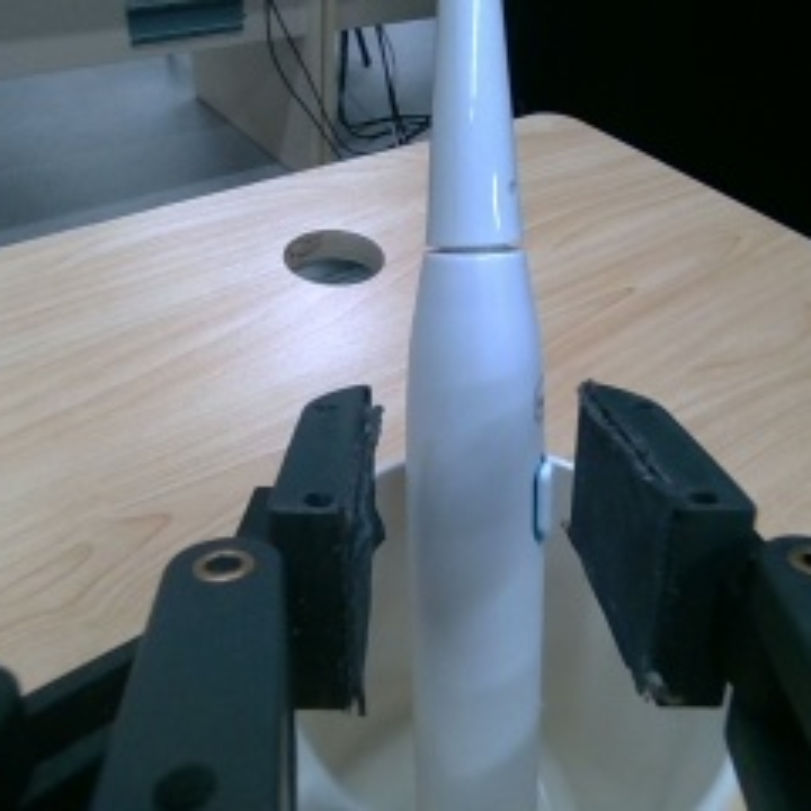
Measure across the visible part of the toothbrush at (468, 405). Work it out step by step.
Actual span ≈ 1.8 cm
Endpoints: (407, 405), (542, 405)
Span in pixels = 542 - 407 = 135 px
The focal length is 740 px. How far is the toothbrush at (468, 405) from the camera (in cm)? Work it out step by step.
Depth = focal length × actual span / span in pixels = 740 × 1.8 / 135 = 9.9 cm
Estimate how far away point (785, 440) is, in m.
0.29
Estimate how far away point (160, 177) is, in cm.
162.9
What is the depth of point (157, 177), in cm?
162.8
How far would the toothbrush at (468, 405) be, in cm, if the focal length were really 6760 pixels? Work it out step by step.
Depth = focal length × actual span / span in pixels = 6760 × 1.8 / 135 = 90.1 cm
